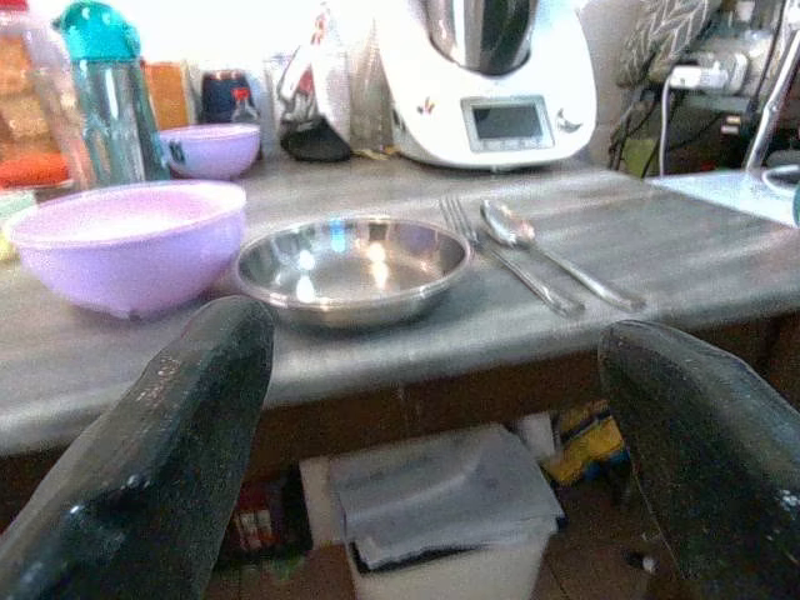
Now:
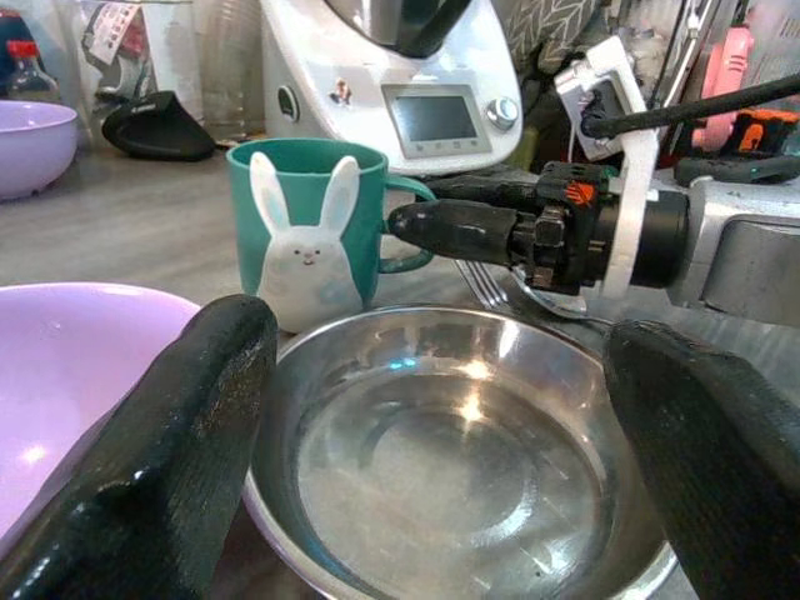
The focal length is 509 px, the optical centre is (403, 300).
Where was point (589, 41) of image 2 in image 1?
[703, 48]
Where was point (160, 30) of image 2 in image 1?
[323, 75]
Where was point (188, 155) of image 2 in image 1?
[329, 157]
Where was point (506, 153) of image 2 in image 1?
[573, 150]
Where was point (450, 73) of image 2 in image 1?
[526, 86]
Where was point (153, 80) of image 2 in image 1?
[316, 109]
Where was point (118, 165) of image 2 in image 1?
[286, 165]
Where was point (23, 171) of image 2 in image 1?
[224, 163]
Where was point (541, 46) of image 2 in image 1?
[652, 58]
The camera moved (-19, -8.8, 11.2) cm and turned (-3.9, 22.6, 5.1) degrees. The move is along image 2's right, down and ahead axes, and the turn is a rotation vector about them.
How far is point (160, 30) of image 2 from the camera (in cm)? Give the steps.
Same point in image 1: (323, 75)
Lens distortion: small
Corrected for the turn = (323, 75) rotated by (3.9, -22.6, -5.1) degrees = (55, 8)
Shift in x = 55 - 160 = -105 px
Pixels from centre = 55 - 403 = -348 px
Depth = (focal length × move right - pixels from centre × move ahead) / shift = (509 × (-19) - (-348) × 11.2) / (-105) = (-9671 - (-3897.6)) / (-105) = -5773.4 / (-105) = 55.0 cm
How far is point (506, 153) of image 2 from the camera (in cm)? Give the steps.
Same point in image 1: (573, 150)
Lens distortion: small
Corrected for the turn = (573, 150) rotated by (3.9, -22.6, -5.1) degrees = (353, 113)
Shift in x = 353 - 506 = -153 px
Pixels from centre = 353 - 403 = -50 px
Depth = (focal length × move right - pixels from centre × move ahead) / shift = (509 × (-19) - (-50) × 11.2) / (-153) = (-9671 - (-560)) / (-153) = -9111 / (-153) = 59.5 cm
